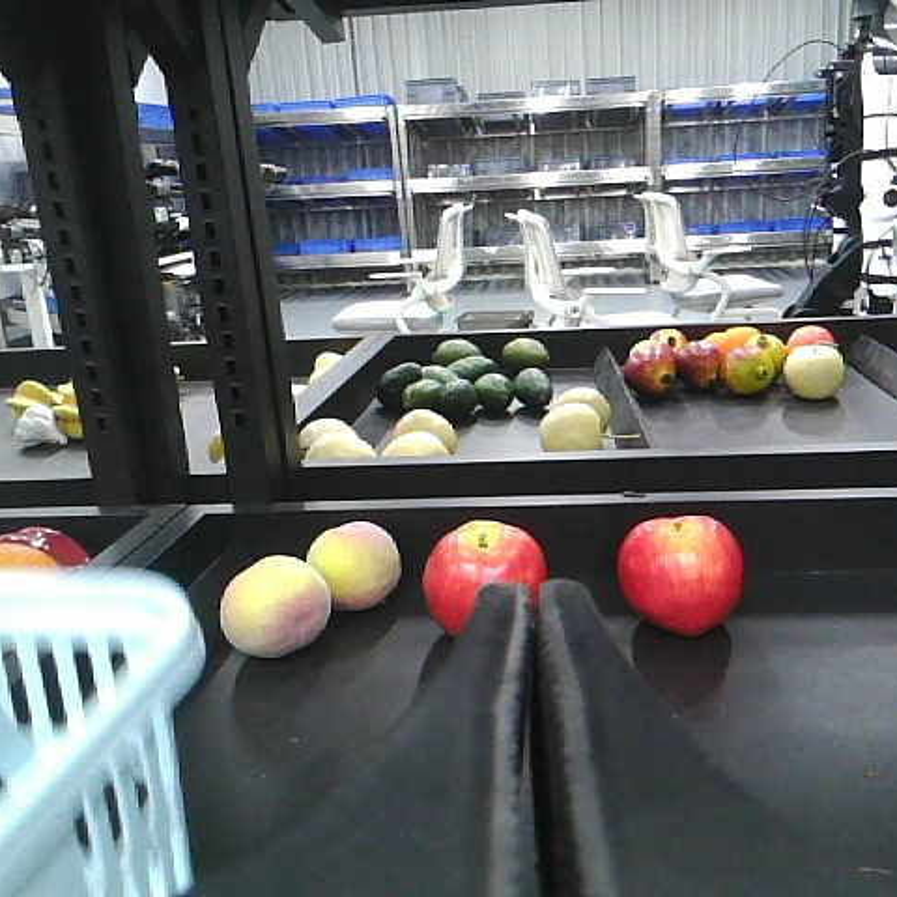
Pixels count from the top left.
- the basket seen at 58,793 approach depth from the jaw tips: 12.4 cm.
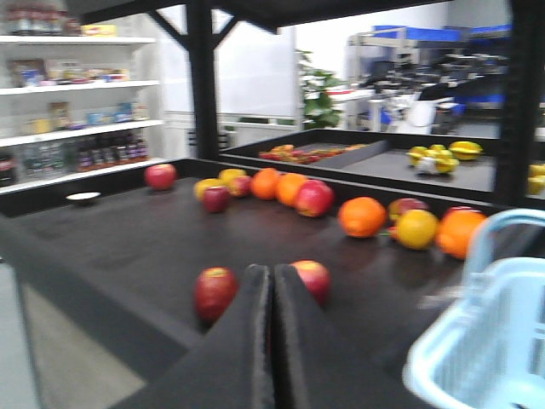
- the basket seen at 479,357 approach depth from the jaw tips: 20.9 cm.
